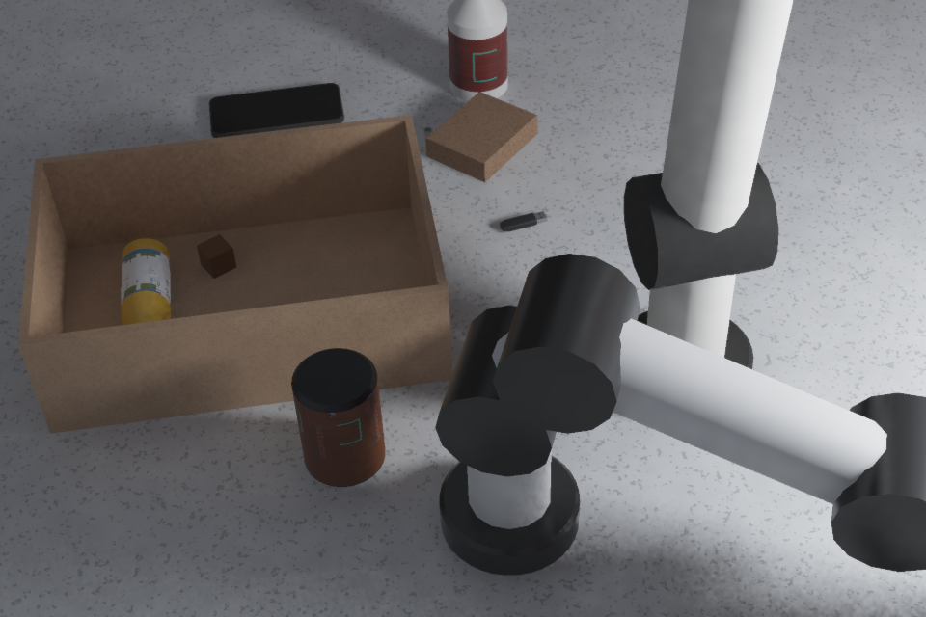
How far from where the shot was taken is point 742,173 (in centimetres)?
115.8

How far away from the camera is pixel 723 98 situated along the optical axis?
1088 millimetres

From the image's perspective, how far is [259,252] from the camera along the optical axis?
1.526m

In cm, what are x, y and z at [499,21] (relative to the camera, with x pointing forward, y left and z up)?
(163.6, -4.0, 32.1)

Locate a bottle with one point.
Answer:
(145, 281)

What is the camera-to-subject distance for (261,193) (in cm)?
152.4

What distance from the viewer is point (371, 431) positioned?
127.2 centimetres

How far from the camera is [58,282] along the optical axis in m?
1.457

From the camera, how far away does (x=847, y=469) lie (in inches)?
42.35

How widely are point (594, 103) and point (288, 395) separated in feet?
1.803

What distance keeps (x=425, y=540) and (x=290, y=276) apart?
362mm

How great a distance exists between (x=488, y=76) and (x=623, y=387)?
694 mm

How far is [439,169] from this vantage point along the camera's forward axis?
161.7cm

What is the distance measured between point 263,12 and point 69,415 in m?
0.696

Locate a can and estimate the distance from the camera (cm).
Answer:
(339, 416), 123.6 cm

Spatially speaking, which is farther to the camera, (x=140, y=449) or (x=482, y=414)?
(x=140, y=449)

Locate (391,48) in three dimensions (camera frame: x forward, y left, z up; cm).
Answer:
(178.2, 8.8, 31.7)

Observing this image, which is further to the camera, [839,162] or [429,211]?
[839,162]

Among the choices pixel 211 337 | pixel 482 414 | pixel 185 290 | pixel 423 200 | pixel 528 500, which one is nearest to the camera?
pixel 482 414
